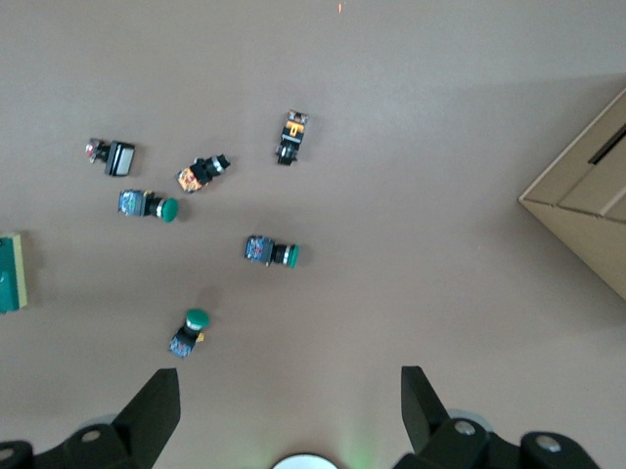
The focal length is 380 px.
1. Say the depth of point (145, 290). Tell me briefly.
61.8 cm from the camera.
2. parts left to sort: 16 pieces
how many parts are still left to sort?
16 pieces
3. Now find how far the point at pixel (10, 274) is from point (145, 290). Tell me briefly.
20.2 cm or so.
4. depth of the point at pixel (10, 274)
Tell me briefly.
Somewhere near 58.5 cm.
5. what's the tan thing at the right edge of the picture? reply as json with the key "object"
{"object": "box"}
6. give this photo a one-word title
switches
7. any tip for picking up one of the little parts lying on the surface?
grip it gently by the body
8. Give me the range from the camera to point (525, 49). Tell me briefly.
About 53.4 cm.
